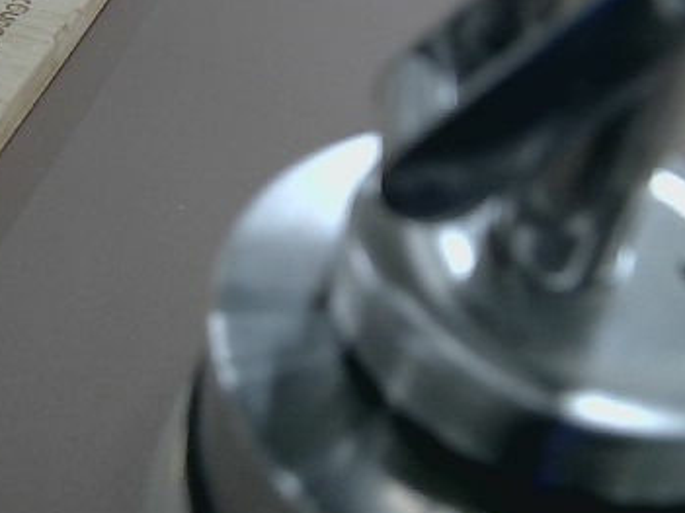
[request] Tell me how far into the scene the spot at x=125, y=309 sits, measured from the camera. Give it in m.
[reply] 0.276
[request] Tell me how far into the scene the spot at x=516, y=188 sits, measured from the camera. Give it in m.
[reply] 0.109
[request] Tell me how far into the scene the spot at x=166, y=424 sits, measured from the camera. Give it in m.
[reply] 0.247
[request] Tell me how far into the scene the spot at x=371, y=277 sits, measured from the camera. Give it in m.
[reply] 0.118
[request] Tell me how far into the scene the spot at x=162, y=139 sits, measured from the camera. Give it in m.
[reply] 0.342
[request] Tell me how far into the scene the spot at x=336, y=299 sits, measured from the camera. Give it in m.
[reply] 0.125
